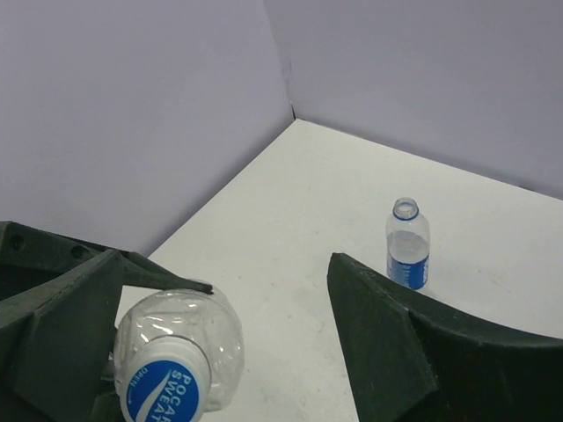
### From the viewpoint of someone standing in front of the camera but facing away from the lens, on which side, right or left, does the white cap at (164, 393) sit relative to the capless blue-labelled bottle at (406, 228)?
Left.

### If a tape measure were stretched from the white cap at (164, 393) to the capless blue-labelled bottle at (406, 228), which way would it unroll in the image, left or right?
Right.

